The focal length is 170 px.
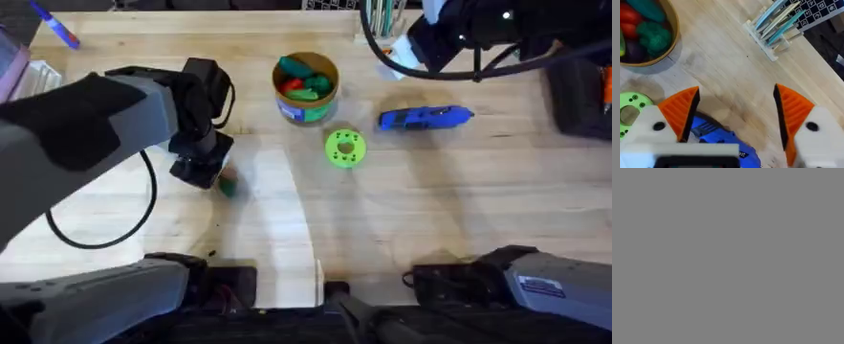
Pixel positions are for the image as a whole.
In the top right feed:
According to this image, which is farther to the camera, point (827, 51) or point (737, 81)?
point (827, 51)

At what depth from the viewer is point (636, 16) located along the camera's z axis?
0.945ft

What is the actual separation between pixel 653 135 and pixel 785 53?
44.7 centimetres

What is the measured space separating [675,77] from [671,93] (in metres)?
0.037

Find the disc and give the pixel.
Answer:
(622, 117)

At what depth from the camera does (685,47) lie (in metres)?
0.382

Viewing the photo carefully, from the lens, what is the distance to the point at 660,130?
0.113 metres

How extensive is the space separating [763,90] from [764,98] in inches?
0.84

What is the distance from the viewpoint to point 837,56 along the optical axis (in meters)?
1.844

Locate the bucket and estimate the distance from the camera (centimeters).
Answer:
(632, 29), 29.2 centimeters

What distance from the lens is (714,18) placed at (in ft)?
1.362

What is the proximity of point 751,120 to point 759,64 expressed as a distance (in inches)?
5.83

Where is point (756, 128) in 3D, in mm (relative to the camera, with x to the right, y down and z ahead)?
(61, 113, 431)

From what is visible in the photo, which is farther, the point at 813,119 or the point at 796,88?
the point at 796,88

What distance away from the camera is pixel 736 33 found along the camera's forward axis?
43.5 cm

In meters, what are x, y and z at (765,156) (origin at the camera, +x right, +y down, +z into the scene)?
(0.085, 0.183, 0.434)

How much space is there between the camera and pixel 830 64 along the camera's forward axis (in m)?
1.790

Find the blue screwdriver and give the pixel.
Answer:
(720, 140)

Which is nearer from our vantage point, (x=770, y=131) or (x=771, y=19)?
(x=771, y=19)

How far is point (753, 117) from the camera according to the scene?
0.431m
